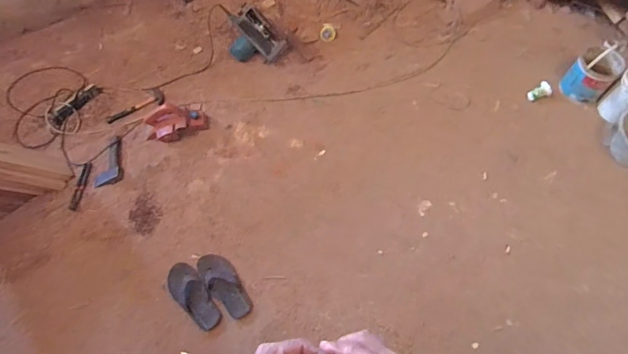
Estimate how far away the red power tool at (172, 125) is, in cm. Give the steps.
Edges: (146, 139), (207, 115)
Physical size across the line of sight ≈ 28.0 cm
Size in the image = √((207 - 146)² + (139 - 115)²) = 66 px
Focal length ≈ 420 px
Depth = focal length × physical size / size in the image = 420 × 28.0 / 66 = 178.2 cm
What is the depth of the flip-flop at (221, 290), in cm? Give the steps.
Edges: (208, 254), (240, 318)
Physical size across the line of sight ≈ 26.5 cm
Size in the image = √((240 - 208)² + (318 - 254)²) = 72 px
Depth = focal length × physical size / size in the image = 420 × 26.5 / 72 = 154.6 cm
